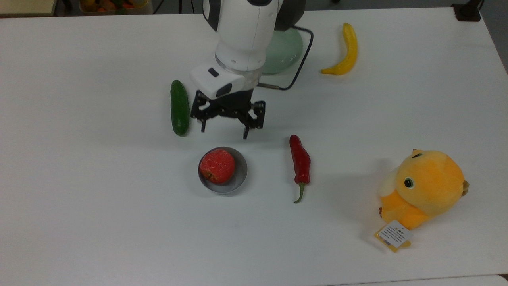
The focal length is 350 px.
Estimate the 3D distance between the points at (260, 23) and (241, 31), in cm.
3.0
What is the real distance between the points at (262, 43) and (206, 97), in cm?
19.0
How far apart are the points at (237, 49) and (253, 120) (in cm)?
22.0
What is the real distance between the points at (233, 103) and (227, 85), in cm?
7.1
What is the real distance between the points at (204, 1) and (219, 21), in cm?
7.7
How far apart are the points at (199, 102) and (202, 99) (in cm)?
0.9
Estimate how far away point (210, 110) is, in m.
0.719
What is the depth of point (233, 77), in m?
0.584
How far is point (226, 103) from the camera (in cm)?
65.3
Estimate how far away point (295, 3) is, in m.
0.603
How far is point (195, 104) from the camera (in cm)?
69.5
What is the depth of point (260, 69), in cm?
60.2
